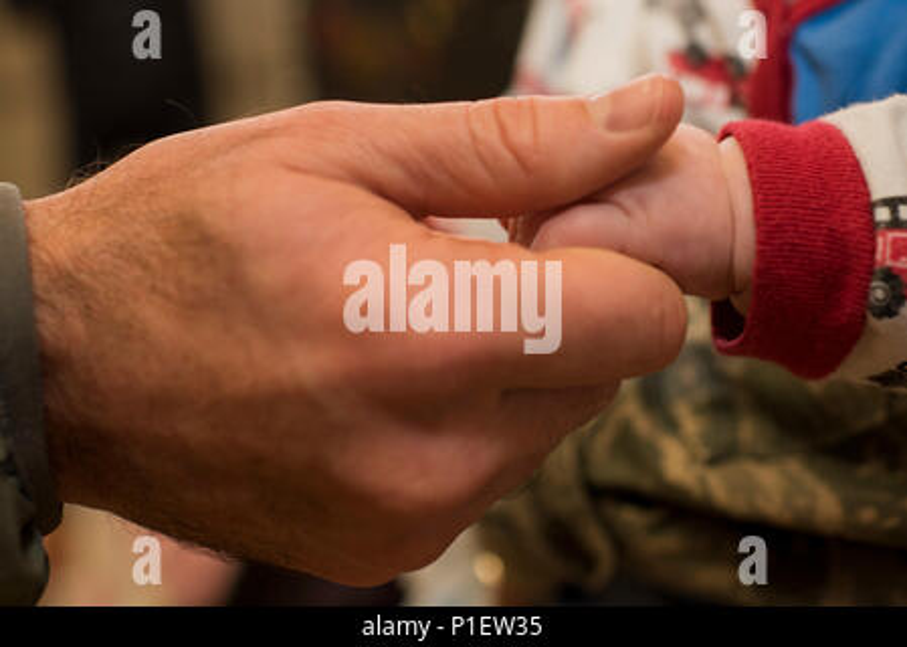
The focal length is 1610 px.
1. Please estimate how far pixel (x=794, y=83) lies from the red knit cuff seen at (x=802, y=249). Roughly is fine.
Approx. 111 mm
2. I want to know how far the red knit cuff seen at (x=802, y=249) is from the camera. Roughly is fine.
Approx. 397 mm
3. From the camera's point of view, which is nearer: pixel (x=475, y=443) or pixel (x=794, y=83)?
Pixel (x=475, y=443)
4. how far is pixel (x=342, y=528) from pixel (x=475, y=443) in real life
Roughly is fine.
Approx. 38 mm
